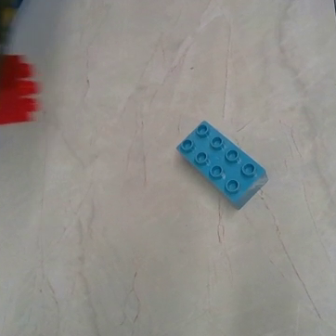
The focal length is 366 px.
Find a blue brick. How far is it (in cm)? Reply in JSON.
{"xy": [221, 163], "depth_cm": 26.2}
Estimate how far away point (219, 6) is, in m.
0.36
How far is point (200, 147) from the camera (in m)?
0.27
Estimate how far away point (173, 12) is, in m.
0.38
